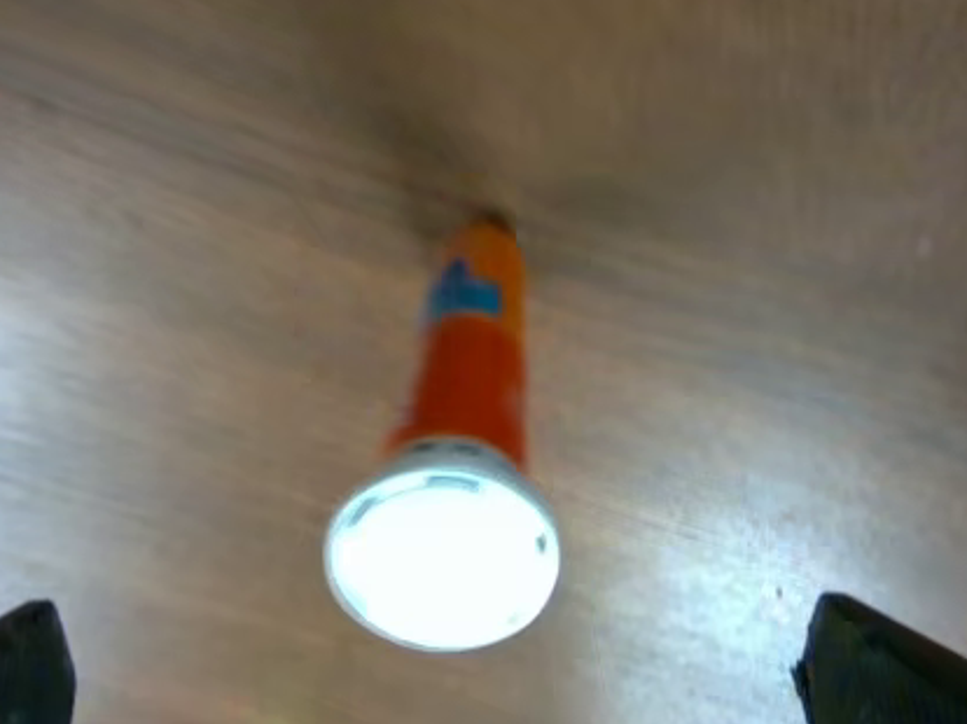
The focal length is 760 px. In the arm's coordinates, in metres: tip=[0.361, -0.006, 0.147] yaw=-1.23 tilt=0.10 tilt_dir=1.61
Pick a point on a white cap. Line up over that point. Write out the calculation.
White cap: at (444, 547)
Spot straight below the gripper: (451, 542)
Gap right in the picture ~ 0.000 m
Gap up in the picture ~ -0.001 m
Picture right, in the arm's axes = (cos(yaw), sin(yaw)) = (cos(-1.23), sin(-1.23)) = (0.334, -0.942)
Picture up, in the arm's axes = (-sin(yaw), cos(yaw)) = (0.942, 0.334)
Move = gap right * picture right + gap up * picture up = 0.000 * (0.334, -0.942) + (-0.001) * (0.942, 0.334) = (-0.001, 0.000) m
New position = tip + move = (0.361, -0.006) + (-0.001, 0.000) = (0.360, -0.006) m
Distance to move = sqrt((-0.001)**2 + 0.000**2) = 0.001 m
Lined up before moving (within 0.02 m)? 0.001 < 0.02, so yes
